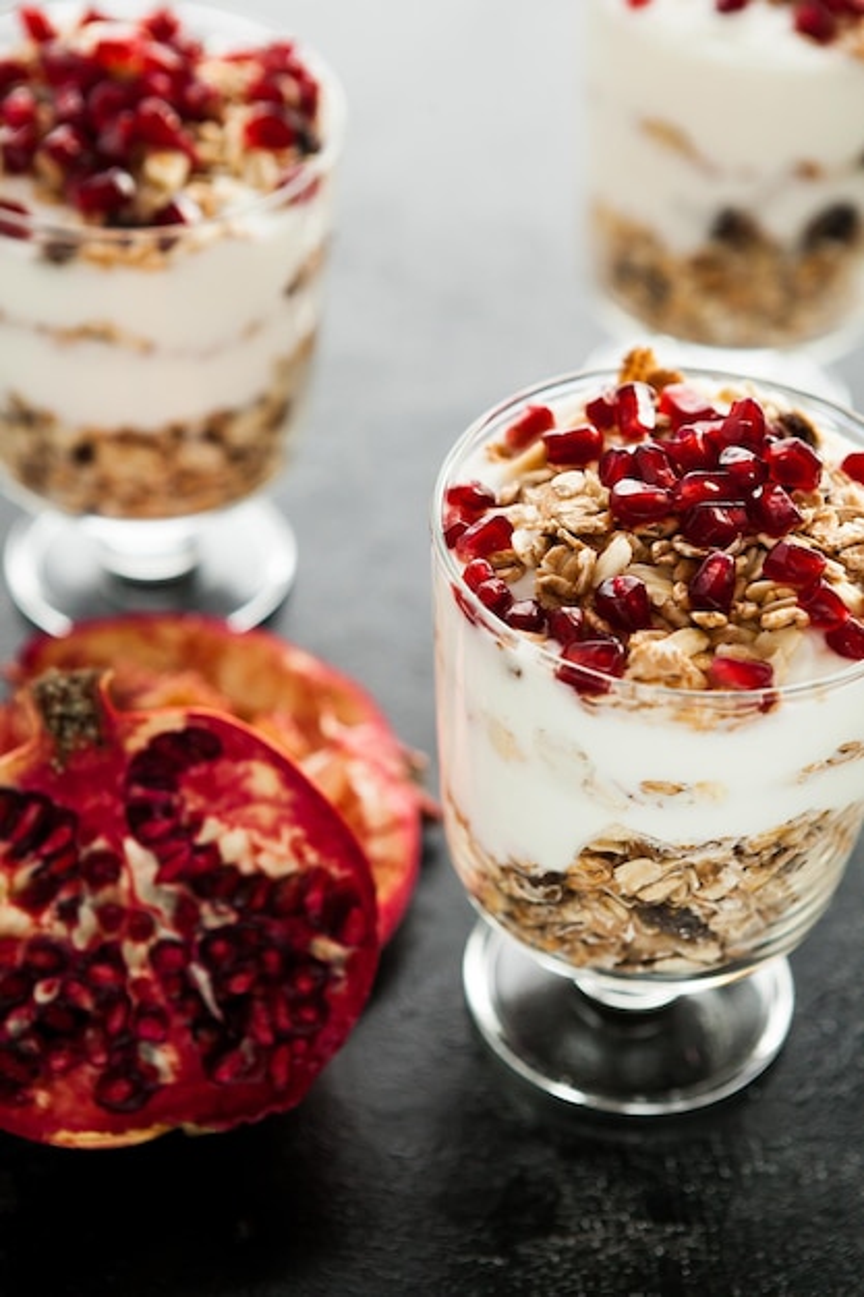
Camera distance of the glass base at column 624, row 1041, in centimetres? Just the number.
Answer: 55.2
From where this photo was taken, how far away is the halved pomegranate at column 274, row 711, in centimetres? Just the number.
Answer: 58.3
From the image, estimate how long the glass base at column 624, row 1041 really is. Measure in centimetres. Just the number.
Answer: 6.0
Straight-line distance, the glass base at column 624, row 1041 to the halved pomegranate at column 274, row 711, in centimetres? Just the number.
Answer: 10.0
